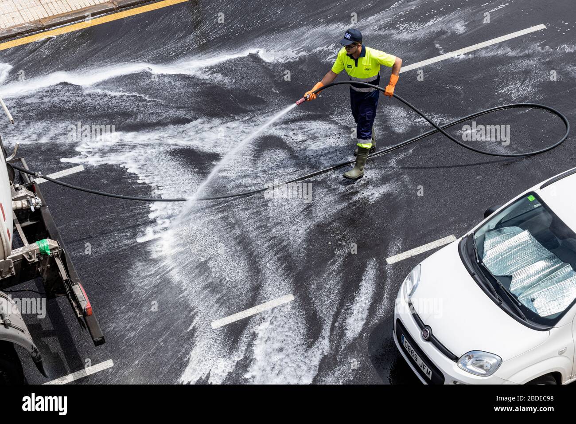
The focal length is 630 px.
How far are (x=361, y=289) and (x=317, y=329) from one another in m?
0.78

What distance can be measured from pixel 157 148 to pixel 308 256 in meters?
2.91

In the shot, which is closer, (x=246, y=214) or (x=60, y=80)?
(x=246, y=214)

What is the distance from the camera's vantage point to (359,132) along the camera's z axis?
834cm

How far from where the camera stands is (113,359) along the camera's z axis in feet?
21.7

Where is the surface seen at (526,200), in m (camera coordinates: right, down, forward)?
(2.44, -0.12, 6.46)

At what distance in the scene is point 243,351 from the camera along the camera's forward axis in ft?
21.9

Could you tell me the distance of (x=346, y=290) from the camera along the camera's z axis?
7281 millimetres

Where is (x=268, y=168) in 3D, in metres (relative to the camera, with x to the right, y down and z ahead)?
(-0.27, -0.60, 8.78)

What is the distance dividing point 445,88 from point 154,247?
17.2 feet

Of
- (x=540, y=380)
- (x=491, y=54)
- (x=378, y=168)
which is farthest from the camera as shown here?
(x=491, y=54)

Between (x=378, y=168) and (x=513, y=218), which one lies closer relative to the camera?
(x=513, y=218)

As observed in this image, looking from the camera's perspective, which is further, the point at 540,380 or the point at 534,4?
the point at 534,4

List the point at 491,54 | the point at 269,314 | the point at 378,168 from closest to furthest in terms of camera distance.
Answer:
the point at 269,314
the point at 378,168
the point at 491,54

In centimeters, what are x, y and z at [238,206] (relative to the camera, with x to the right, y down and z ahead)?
(-65, -7, 827)

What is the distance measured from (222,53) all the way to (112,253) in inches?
177

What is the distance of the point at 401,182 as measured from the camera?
8594 mm

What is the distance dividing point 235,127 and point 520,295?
500cm

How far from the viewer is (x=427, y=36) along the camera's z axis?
10953 millimetres

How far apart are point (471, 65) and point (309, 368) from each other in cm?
623

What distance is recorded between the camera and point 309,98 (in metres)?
8.10

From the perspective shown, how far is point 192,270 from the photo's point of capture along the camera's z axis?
748 centimetres

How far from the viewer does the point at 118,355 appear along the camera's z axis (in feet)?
21.8
